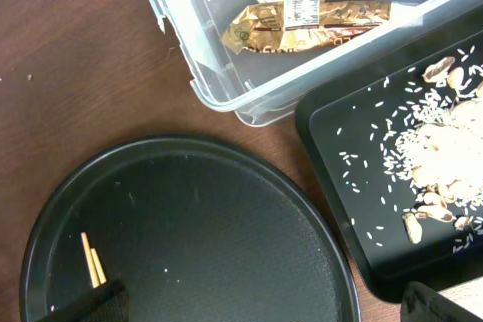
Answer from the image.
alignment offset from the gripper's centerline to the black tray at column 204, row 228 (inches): left 2.4 / down 4.3
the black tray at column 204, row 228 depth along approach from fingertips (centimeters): 20.4
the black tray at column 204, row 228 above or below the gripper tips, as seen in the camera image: above
